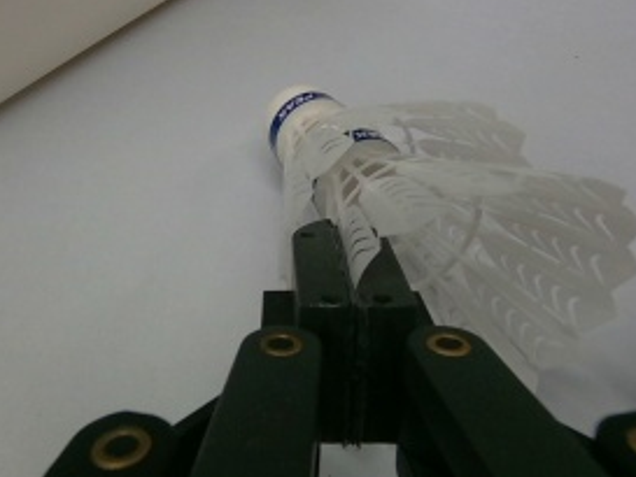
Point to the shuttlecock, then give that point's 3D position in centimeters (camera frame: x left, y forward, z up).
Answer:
(404, 187), at (-2.0, 11.9, 1.2)

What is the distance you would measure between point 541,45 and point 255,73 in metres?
0.112

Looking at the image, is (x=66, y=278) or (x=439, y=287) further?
(x=66, y=278)

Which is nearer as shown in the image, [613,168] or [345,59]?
[613,168]

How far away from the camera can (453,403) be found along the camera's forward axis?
61mm

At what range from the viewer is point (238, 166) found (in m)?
0.173

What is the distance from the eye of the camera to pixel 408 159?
0.412 feet

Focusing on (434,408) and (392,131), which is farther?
(392,131)

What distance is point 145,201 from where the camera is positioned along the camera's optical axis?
0.167 meters

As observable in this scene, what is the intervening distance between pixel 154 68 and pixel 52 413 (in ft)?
0.460

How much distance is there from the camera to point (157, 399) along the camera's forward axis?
0.129m

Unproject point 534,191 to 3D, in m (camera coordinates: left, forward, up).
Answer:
(-0.049, 0.118, 0.011)

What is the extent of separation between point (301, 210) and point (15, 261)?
0.097 meters

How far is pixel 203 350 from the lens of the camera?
5.35 inches

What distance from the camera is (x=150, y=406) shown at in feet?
0.420

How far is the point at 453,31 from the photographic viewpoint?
20.6cm

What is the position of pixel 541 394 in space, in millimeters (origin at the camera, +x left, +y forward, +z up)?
(-48, 111, -33)

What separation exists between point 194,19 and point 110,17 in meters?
0.037
